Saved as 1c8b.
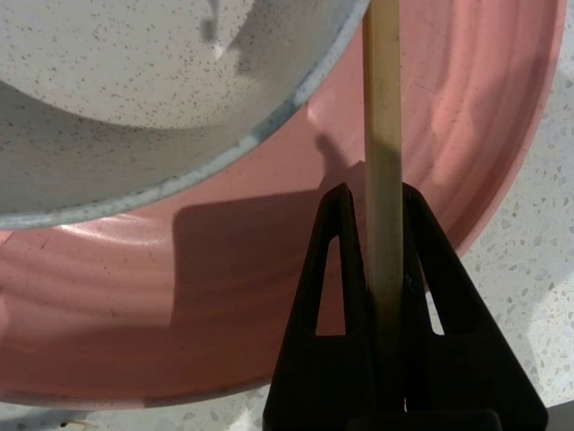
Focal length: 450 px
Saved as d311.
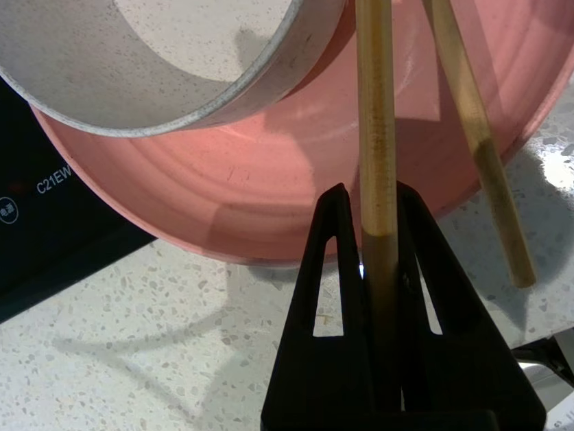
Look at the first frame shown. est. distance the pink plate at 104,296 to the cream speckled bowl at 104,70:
59 millimeters
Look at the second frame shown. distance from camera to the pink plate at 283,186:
175 millimeters
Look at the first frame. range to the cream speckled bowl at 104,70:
117 millimeters
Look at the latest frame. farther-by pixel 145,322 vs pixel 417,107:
62 millimeters
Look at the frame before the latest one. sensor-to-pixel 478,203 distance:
129 millimeters
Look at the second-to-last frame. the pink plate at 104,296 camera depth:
124 millimeters
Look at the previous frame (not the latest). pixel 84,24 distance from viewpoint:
114 millimeters
